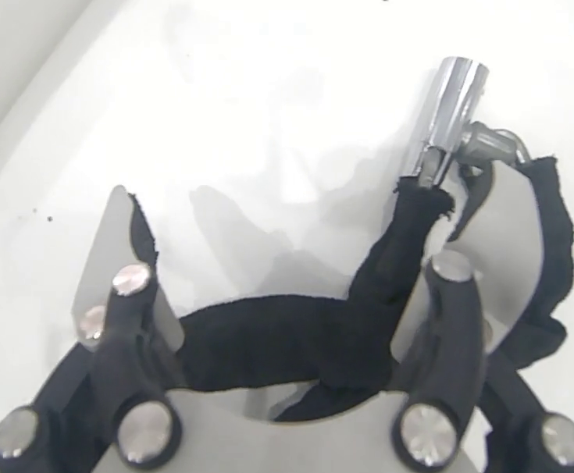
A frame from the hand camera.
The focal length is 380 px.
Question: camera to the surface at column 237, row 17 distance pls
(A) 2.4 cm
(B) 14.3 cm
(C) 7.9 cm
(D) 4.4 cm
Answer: B

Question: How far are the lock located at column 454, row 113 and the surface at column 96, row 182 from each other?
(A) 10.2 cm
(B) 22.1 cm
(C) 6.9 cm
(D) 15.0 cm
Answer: D

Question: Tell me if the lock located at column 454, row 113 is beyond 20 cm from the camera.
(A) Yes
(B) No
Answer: B

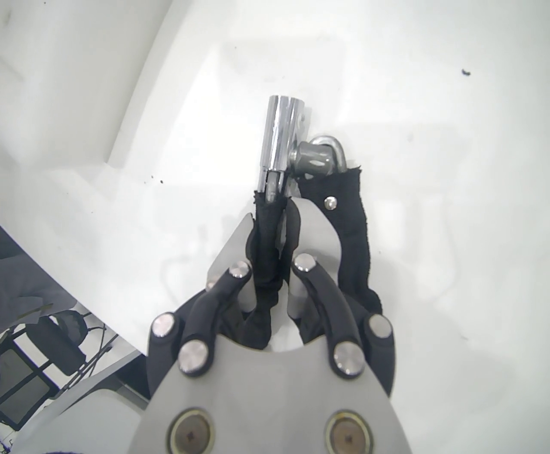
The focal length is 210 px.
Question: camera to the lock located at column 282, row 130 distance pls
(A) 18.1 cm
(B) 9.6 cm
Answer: B

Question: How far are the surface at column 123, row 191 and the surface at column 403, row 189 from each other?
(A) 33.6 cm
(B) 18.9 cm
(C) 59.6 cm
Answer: B

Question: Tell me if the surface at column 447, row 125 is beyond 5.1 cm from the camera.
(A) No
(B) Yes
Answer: B

